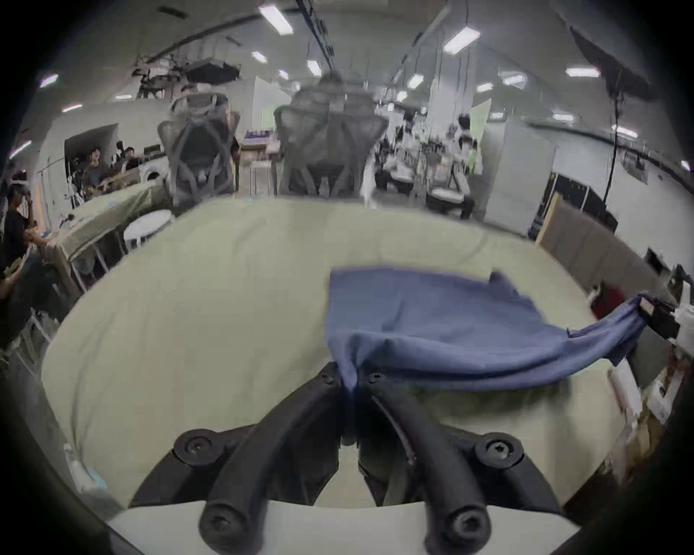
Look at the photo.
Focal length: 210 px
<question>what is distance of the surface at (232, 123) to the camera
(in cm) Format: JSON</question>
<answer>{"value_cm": 89}</answer>
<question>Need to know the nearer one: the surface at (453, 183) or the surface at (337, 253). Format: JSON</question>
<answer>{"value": "surface at (337, 253)"}</answer>
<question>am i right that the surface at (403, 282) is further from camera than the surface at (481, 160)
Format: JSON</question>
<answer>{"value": false}</answer>
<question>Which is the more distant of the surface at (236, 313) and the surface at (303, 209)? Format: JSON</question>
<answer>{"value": "surface at (303, 209)"}</answer>
